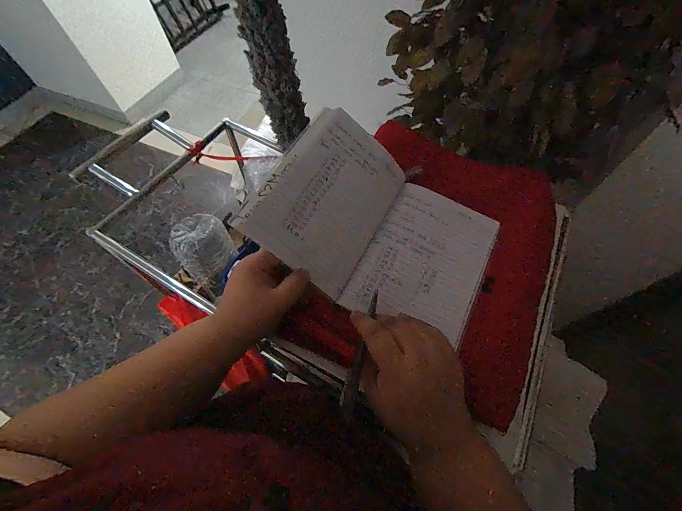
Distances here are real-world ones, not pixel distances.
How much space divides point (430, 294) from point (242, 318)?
21.6cm

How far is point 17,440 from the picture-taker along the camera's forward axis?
0.922 ft

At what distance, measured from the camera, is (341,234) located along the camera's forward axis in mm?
366

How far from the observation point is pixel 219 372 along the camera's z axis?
304 millimetres

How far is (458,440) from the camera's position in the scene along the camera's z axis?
302 mm

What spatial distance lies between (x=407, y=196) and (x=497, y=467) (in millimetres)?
313

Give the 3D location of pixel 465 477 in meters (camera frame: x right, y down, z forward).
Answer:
(0.118, 0.210, 0.288)

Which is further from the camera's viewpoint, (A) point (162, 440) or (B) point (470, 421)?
(B) point (470, 421)

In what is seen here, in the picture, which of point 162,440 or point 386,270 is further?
point 386,270

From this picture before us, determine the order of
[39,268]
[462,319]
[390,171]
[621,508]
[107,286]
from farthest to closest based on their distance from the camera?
[107,286] > [39,268] > [390,171] > [462,319] > [621,508]

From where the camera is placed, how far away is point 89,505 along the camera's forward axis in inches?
9.16

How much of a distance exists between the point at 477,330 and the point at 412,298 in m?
0.08

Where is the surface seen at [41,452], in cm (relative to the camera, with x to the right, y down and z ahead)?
(-26.7, 17.6, 27.1)

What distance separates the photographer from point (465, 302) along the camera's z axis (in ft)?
1.18

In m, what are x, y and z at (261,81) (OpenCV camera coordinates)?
(-0.142, -0.311, 0.543)

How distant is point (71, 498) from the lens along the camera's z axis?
22.8 cm

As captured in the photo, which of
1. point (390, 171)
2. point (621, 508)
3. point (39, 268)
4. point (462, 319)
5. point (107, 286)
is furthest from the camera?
point (107, 286)

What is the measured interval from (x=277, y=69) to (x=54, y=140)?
16.88 inches

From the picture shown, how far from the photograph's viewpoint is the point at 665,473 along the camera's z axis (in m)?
0.24

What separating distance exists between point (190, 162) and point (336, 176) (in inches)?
20.65

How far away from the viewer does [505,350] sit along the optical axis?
33.3cm

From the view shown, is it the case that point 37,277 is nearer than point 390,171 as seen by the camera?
No

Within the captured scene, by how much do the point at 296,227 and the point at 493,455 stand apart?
29.8 cm
